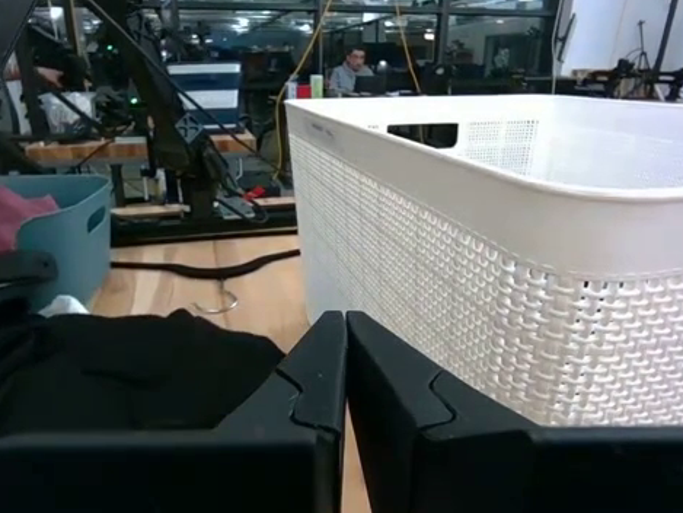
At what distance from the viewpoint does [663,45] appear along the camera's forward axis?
3.670m

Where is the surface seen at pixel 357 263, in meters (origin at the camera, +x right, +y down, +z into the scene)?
(0.009, 0.004, 0.294)

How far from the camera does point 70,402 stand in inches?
10.82

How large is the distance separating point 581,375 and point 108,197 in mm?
522

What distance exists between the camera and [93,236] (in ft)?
1.655

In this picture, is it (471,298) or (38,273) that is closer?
(471,298)

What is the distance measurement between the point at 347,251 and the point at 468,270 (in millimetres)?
133

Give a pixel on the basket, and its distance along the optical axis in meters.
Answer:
(443,251), 0.195 meters

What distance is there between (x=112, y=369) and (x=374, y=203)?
21.9cm

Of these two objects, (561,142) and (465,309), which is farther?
(561,142)

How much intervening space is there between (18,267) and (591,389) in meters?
0.427

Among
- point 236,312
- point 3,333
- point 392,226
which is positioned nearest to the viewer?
point 392,226

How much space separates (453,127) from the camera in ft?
1.605

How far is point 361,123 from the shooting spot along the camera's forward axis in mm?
460

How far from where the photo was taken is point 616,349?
16.1 centimetres

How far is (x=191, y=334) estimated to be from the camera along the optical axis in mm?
382

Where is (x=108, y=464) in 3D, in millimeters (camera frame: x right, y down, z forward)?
(-17, 15, 33)

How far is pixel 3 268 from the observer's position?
379 millimetres
